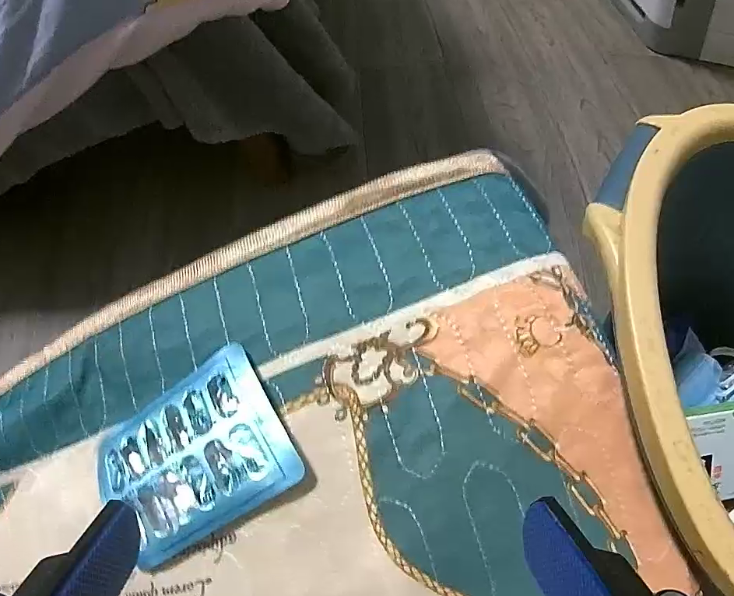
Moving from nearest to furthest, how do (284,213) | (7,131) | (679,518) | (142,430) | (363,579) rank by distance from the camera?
(679,518)
(363,579)
(142,430)
(7,131)
(284,213)

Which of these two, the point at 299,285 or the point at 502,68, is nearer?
the point at 299,285

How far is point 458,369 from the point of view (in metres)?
0.185

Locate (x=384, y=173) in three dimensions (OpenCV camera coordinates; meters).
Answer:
(0.022, -0.144, 0.538)

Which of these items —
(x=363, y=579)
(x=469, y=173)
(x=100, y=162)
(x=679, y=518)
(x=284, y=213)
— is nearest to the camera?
(x=679, y=518)

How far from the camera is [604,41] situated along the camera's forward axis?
60.2 cm

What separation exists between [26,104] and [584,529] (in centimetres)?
47.6

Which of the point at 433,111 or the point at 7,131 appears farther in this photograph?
the point at 433,111

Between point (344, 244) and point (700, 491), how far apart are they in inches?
6.96

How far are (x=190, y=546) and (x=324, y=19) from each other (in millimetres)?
801

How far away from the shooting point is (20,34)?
0.253 meters

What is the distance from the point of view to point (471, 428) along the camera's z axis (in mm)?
174

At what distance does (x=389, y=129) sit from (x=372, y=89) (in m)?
0.088

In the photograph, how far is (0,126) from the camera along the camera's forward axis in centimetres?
32.3

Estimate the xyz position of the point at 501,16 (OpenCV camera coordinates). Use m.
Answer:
(0.220, -0.460, 0.654)

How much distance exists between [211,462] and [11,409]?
5.61 inches

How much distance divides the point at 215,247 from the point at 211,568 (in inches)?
16.50

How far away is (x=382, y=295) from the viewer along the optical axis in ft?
0.670

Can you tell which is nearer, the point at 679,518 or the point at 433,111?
the point at 679,518

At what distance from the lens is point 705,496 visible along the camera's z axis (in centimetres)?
11.9

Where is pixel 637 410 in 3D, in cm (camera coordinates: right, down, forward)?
(9.5, 3.5, 14.5)

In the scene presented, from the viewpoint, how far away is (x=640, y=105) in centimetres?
53.4

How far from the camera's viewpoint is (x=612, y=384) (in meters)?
0.168
